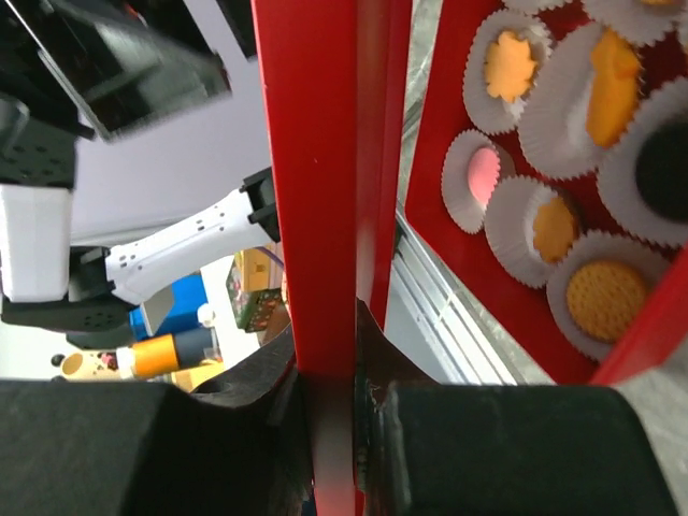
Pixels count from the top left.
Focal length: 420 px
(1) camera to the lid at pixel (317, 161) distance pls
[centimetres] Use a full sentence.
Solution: The scene depth at the lid at pixel (317, 161) is 6 centimeters.
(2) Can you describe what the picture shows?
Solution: Your gripper is around the edge of a flat red piece beside a red box of cookie-like treats in white paper cups, with a white and black robot arm and colorful items in the background.
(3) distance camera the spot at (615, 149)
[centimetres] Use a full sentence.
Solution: Along the camera's viewing axis, the spot at (615, 149) is 22 centimeters out.
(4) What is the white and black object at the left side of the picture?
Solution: A robot arm
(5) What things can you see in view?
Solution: Red box, cookies in paper cups, red panel, robot arm, gripper fingers
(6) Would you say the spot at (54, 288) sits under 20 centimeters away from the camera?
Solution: no
